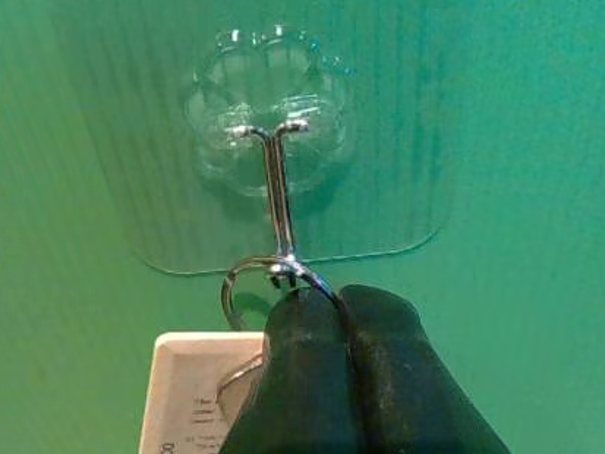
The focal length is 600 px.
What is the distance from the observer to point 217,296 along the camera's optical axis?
0.398 ft

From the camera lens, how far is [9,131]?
0.099 meters

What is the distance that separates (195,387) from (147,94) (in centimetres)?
5.2

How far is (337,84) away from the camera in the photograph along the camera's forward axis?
0.098 m

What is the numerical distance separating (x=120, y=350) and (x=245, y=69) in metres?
0.069

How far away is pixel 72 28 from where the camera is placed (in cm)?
9.0

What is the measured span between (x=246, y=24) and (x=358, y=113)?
2.3cm

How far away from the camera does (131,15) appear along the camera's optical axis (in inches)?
3.53

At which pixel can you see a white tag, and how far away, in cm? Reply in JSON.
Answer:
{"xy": [180, 447], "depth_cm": 11.4}

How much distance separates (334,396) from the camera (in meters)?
0.067

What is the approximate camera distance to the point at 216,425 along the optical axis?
0.112 m

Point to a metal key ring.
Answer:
[239, 290]

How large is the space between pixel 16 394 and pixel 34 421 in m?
0.010

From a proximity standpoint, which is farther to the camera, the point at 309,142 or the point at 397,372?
the point at 309,142

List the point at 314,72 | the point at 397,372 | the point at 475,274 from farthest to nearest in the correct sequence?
the point at 475,274 > the point at 314,72 > the point at 397,372

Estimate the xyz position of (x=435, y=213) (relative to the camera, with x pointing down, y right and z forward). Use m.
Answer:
(-0.002, 0.025, 0.113)

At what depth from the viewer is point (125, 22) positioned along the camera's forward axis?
90 mm

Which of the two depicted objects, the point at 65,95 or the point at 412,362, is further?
the point at 65,95

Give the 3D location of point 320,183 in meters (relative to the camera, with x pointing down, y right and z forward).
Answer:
(-0.008, 0.003, 0.107)
